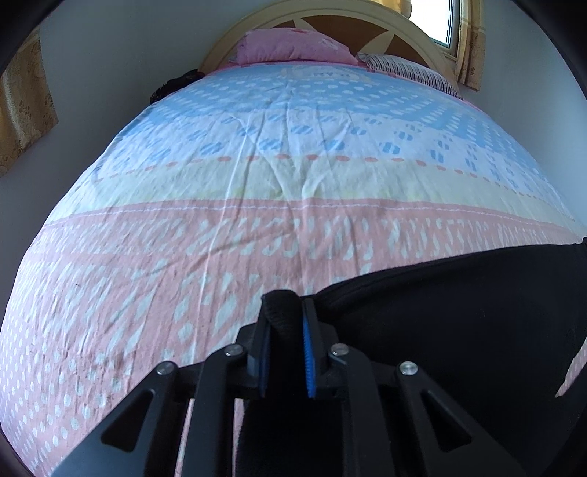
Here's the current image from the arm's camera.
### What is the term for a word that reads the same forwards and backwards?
A palindrome

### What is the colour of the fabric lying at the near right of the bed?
Black

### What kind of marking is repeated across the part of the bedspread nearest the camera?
It is covered with small, pale spots.

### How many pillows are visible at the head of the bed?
There are two pillows visible.

### Is the camera closer to the bed cover at x=294, y=176 than to the spot at x=153, y=155? Answer yes or no.
Yes

